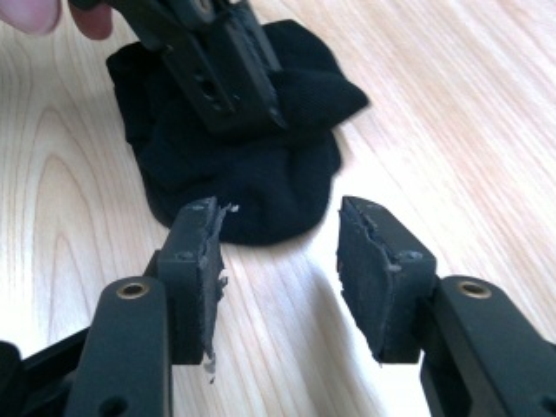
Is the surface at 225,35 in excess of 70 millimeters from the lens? yes
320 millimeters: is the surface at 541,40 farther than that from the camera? no
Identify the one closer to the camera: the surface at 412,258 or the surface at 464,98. the surface at 412,258
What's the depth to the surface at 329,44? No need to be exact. 180 millimeters
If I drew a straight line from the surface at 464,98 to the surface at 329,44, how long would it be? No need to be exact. 65 millimeters
